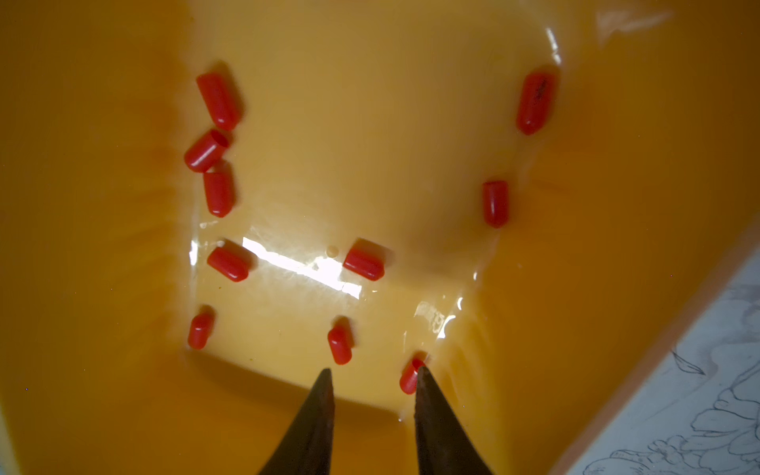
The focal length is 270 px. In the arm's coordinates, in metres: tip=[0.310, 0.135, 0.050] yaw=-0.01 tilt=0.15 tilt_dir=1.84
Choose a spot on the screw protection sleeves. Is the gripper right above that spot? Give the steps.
Screw protection sleeves: at (363, 265)
Going straight down, the gripper lands at: (378, 312)
Gap right in the picture ~ -0.006 m
Gap up in the picture ~ 0.027 m
Picture right, in the arm's axes = (cos(yaw), sin(yaw)) = (cos(-0.01), sin(-0.01)) = (1.000, -0.010)
Picture up, in the arm's axes = (-sin(yaw), cos(yaw)) = (0.010, 1.000)
Move = gap right * picture right + gap up * picture up = -0.006 * (1.000, -0.010) + 0.027 * (0.010, 1.000) = (-0.006, 0.027) m
Goal = tip + move = (0.310, 0.135) + (-0.006, 0.027) = (0.304, 0.162) m
Length of the move = sqrt((-0.006)**2 + 0.027**2) = 0.028 m
Lined up (within 0.02 m)? 0.028 >= 0.02, so no
